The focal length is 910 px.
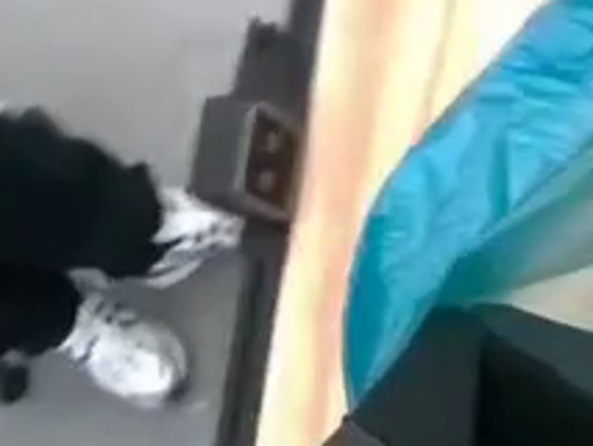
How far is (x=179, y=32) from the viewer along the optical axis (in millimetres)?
1466

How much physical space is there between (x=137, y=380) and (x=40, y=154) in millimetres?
366

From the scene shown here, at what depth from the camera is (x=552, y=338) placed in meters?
0.088

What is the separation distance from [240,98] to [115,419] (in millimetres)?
1036

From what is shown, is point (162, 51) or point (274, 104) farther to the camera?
point (162, 51)

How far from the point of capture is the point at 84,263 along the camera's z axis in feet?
3.976

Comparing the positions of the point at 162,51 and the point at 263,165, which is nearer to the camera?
the point at 263,165

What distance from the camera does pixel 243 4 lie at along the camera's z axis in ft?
4.675

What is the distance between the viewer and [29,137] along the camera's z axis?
107.1 cm

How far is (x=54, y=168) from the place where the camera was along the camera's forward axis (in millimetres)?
1095

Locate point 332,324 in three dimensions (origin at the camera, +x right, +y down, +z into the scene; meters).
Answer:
(0.017, 0.045, 0.405)

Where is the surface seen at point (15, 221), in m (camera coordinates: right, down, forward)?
(-0.319, -0.003, 1.066)

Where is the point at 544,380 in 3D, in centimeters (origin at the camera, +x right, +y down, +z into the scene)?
(2.2, 1.4, 7.9)

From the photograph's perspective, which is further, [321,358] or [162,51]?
[162,51]

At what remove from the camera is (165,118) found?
4.740 feet

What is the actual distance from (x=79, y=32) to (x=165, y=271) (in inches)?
19.57

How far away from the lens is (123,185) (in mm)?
1199

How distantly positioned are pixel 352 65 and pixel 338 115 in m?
0.025

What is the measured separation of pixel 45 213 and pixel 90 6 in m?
0.582

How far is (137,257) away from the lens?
126.0cm

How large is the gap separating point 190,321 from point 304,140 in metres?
0.936
